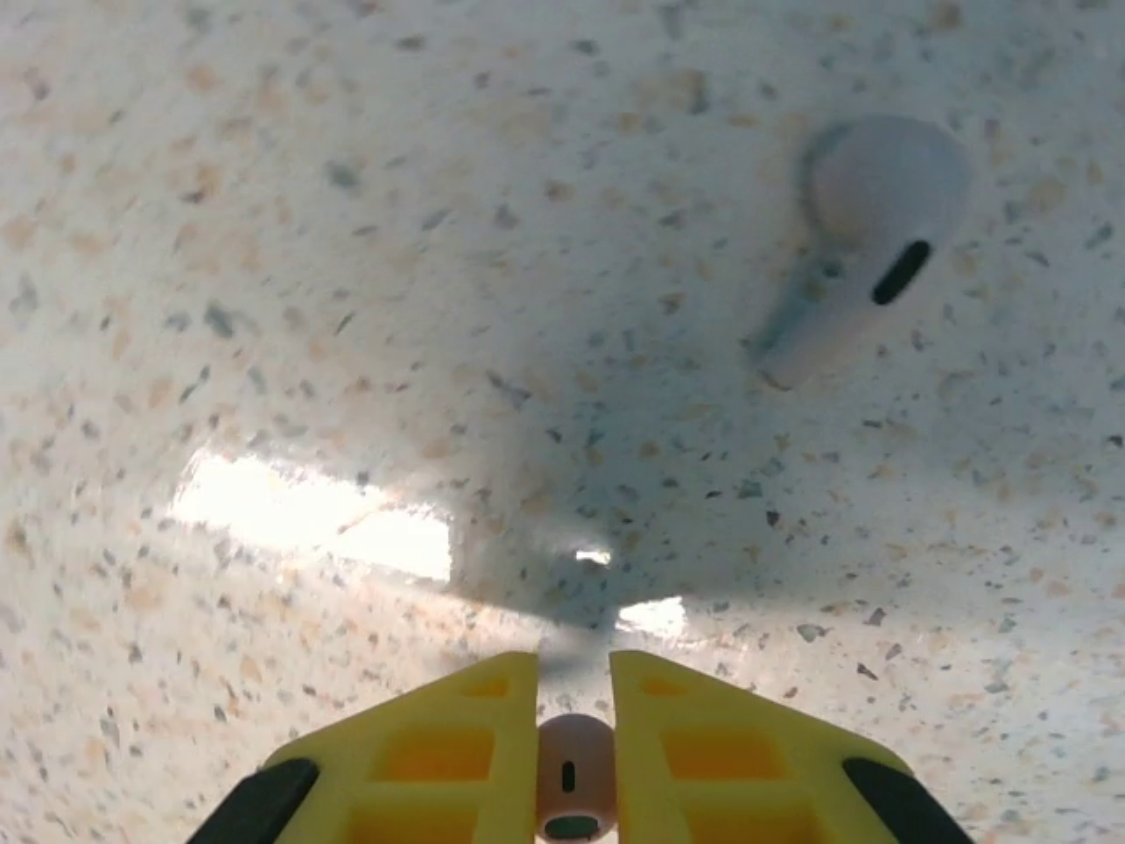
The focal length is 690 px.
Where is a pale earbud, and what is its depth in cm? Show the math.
Position in the image: (862, 238)
Edges: (848, 348), (904, 117)
Size in pixels = sqrt((904 - 848)^2 + (348 - 117)^2) = 238 px
Real size: about 2.7 cm
Distance = focal length * real size / size in pixels = 690 * 2.7 / 238 = 7.8 cm
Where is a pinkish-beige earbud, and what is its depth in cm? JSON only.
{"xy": [573, 788], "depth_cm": 8.7}
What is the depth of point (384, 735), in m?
0.07
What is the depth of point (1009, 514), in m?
0.10
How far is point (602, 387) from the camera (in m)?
0.09
